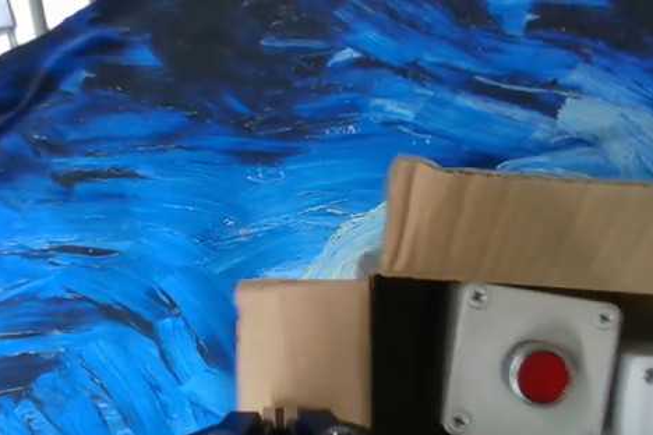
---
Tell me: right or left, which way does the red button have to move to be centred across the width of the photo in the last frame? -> left
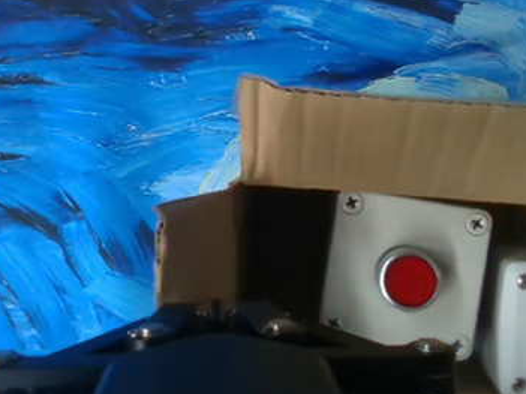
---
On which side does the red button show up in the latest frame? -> right
